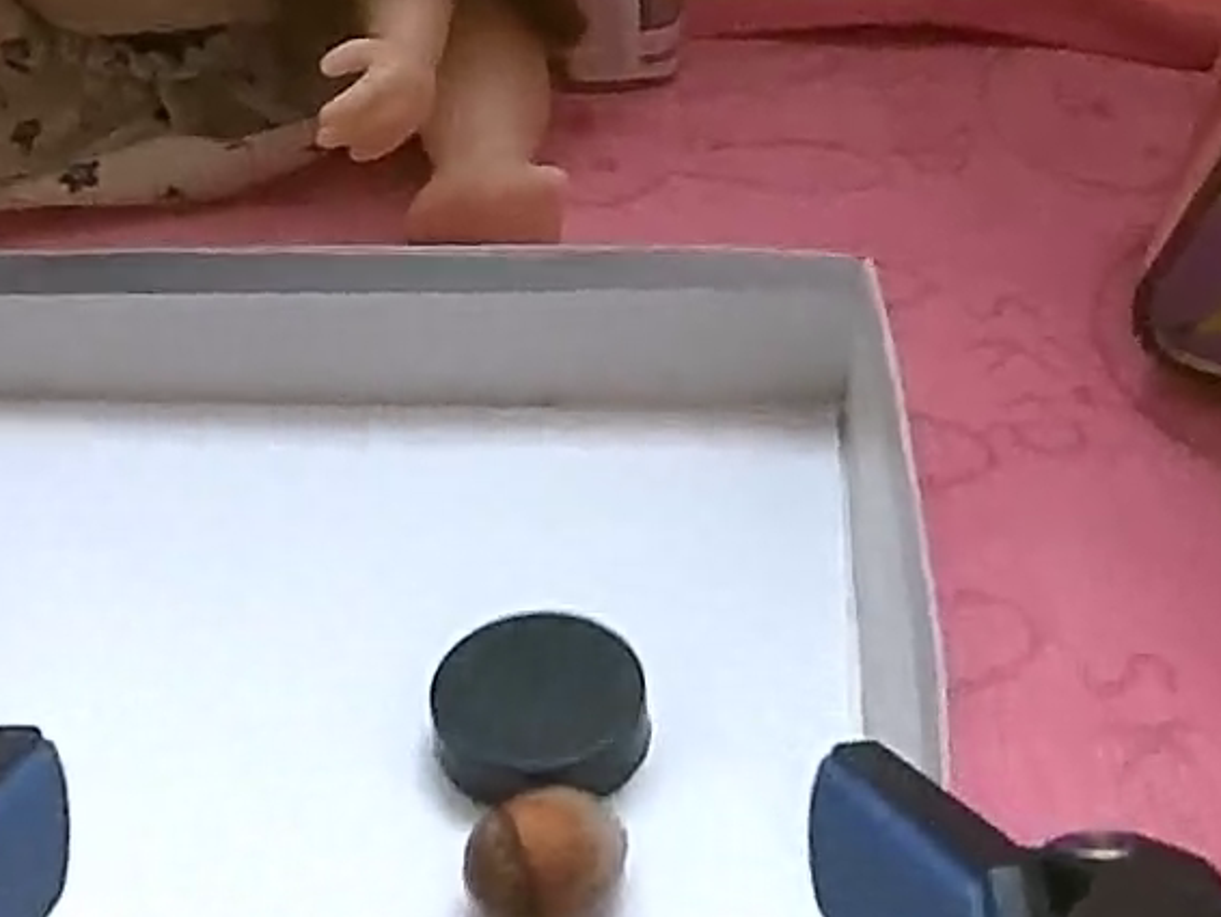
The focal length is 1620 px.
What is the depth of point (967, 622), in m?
0.258
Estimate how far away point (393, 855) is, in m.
0.232
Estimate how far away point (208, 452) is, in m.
0.310
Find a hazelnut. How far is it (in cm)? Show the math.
Pixel: (538, 861)
Opposite edges: (468, 836), (618, 876)
Apparent size = √((618 - 468)² + (876 - 836)²) = 155 px
Real size ≈ 2.1 cm
Distance from the camera = focal length · real size / apparent size = 1620 · 2.1 / 155 = 21.9 cm
